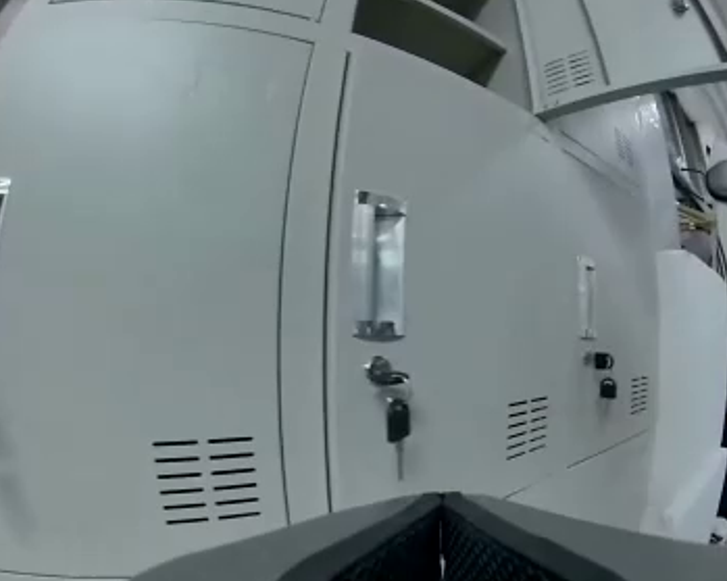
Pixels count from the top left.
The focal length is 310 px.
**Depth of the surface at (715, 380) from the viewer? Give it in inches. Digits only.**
17.7

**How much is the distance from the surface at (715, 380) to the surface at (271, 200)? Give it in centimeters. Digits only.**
97.6

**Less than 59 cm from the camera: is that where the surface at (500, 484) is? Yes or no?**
yes

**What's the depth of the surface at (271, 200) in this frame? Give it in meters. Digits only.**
0.228

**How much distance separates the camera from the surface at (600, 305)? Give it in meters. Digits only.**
0.346

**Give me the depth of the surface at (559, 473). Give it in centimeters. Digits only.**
28.3

